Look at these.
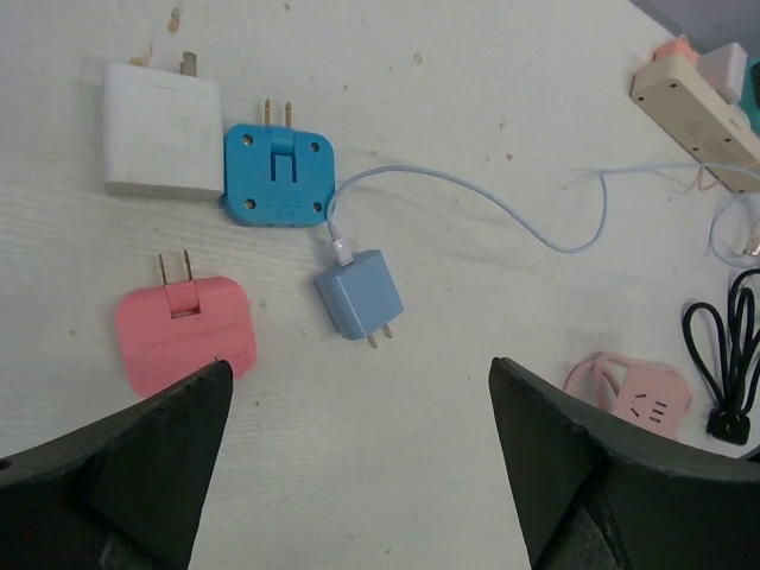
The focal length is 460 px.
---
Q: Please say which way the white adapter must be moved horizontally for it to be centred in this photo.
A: right
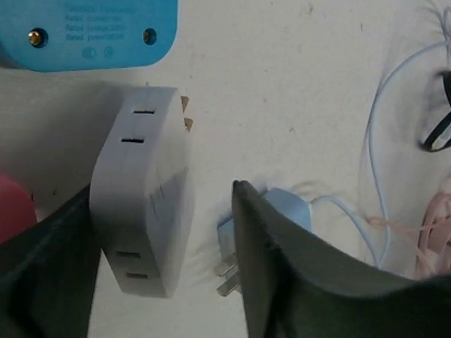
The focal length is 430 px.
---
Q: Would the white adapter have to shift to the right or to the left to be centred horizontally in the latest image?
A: right
